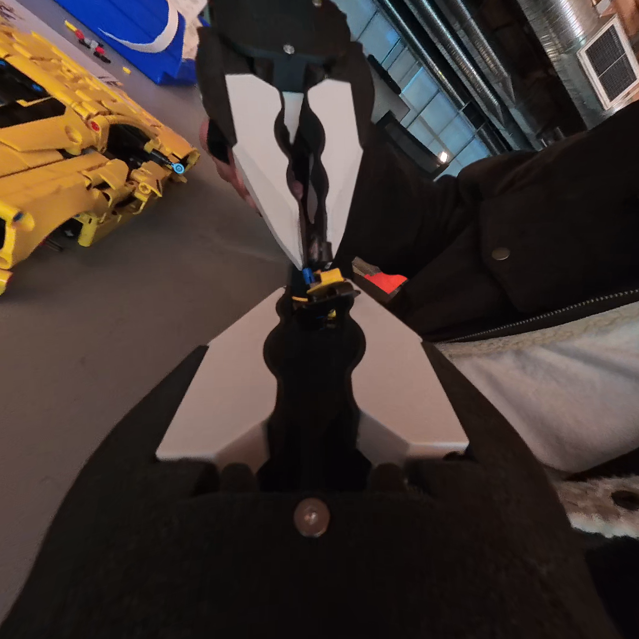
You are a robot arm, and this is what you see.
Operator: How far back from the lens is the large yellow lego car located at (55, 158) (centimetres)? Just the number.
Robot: 15.2
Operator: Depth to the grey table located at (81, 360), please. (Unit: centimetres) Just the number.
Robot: 14.9
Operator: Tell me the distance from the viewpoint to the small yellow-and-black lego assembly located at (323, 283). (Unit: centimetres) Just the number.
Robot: 11.6
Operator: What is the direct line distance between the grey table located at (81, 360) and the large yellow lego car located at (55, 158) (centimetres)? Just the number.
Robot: 10.7
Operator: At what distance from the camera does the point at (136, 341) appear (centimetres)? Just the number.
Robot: 17.4
